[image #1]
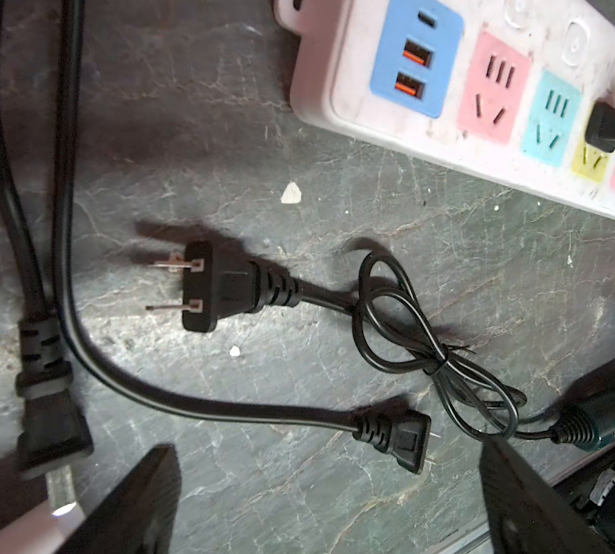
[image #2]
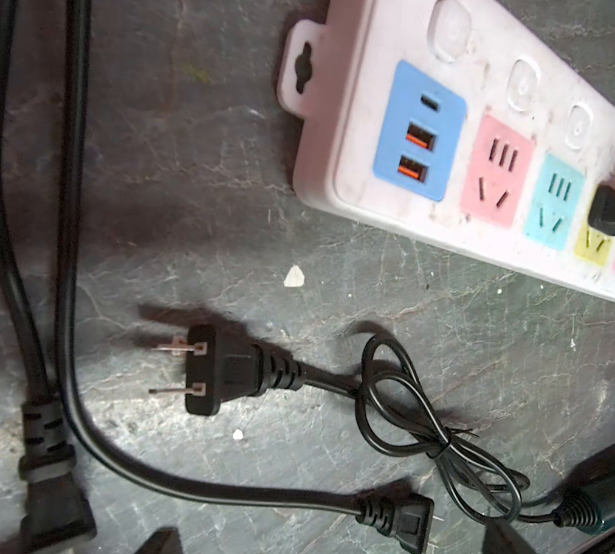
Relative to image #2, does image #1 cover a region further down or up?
Down
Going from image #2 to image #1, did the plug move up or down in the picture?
Up
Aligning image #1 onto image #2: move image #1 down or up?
Down
